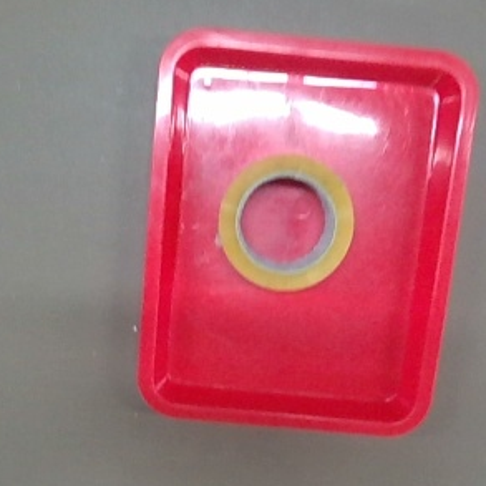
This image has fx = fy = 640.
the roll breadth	11.8 cm
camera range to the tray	60.0 cm
